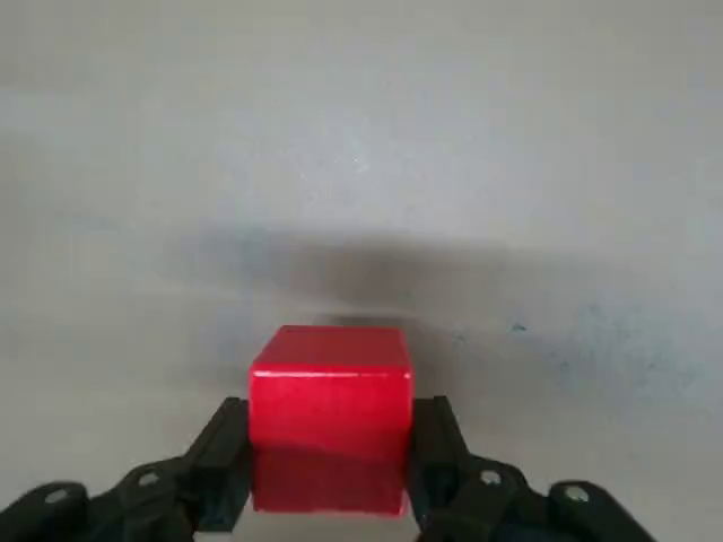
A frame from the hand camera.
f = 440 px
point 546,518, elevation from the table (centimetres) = 14.3
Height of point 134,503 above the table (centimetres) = 14.7
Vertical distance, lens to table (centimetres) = 22.6
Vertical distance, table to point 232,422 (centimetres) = 11.0
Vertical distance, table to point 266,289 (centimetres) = 0.0
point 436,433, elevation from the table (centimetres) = 11.5
